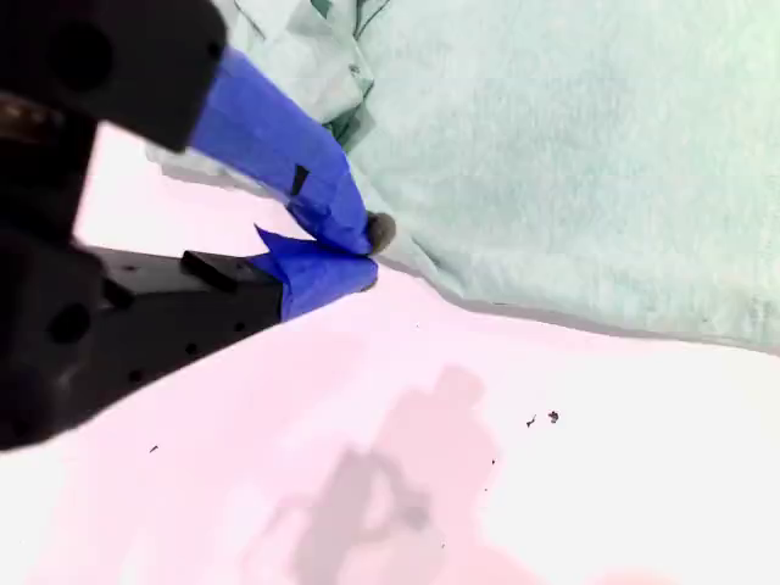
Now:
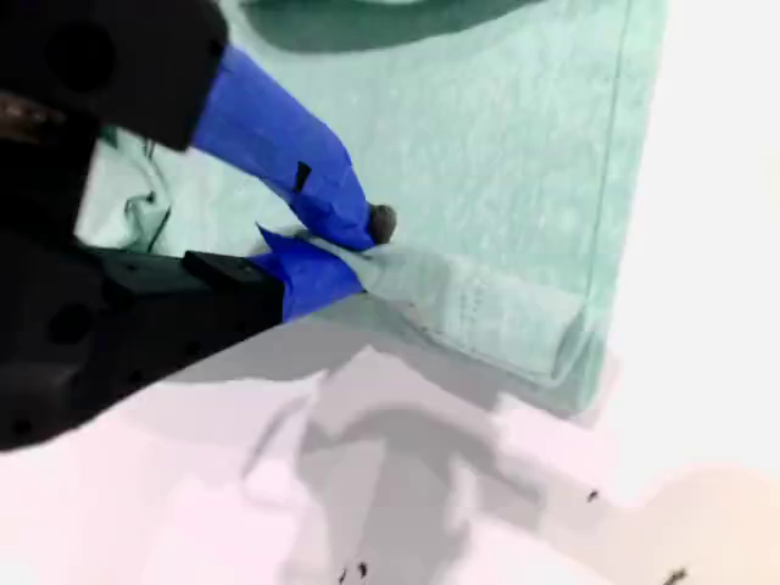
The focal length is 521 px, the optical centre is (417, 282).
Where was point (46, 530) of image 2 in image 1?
[127, 409]
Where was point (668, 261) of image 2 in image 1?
out of view
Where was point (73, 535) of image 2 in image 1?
[162, 414]
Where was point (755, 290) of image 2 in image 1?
out of view
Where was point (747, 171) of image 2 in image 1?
out of view
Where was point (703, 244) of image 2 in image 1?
out of view
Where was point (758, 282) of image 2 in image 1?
out of view
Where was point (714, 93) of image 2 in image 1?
out of view
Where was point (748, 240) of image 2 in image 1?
out of view
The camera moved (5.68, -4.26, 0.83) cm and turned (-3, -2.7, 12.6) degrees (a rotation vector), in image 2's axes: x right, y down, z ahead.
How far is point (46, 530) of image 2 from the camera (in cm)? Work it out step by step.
Match in image 1: (127, 409)
Lens distortion: too large to triangulate
Estimated depth: about 22.2 cm
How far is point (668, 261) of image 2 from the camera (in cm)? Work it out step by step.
Match in image 1: out of view, so can't triangulate
Estimated depth: about 9.6 cm
